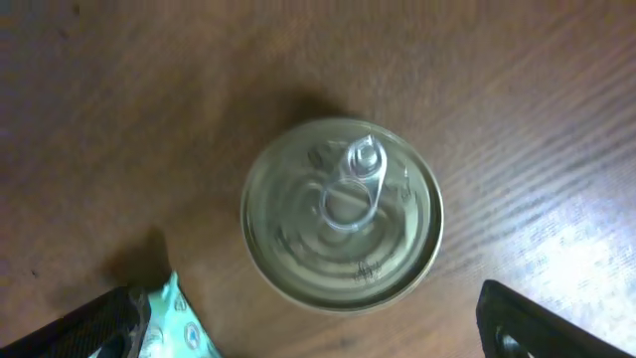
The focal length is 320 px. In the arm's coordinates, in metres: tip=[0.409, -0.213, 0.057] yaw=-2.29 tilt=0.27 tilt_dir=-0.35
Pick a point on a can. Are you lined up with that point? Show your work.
Can: pixel (343, 210)
Spot straight below the gripper: (323, 251)
Error right in the picture ≈ 0.008 m
Error up in the picture ≈ 0.017 m
Picture right, in the arm's axes = (cos(yaw), sin(yaw)) = (cos(-2.29), sin(-2.29)) = (-0.659, -0.752)
Picture up, in the arm's axes = (-sin(yaw), cos(yaw)) = (0.752, -0.659)
Move = error right × picture right + error up × picture up = 0.008 × (-0.659, -0.752) + 0.017 × (0.752, -0.659) = (0.008, -0.017) m
Target = tip + move = (0.409, -0.213) + (0.008, -0.017) = (0.417, -0.230) m
Distance to move = √(0.008² + (-0.017)²) = 0.019 m
Lined up (within 0.02 m)? 0.019 < 0.02, so yes
